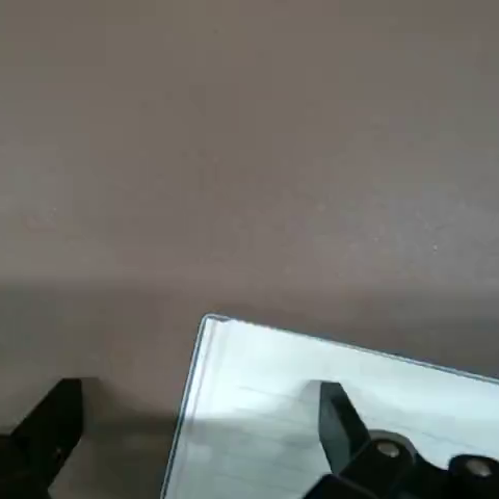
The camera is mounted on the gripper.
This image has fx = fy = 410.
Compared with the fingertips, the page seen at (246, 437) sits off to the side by 0.016m right.
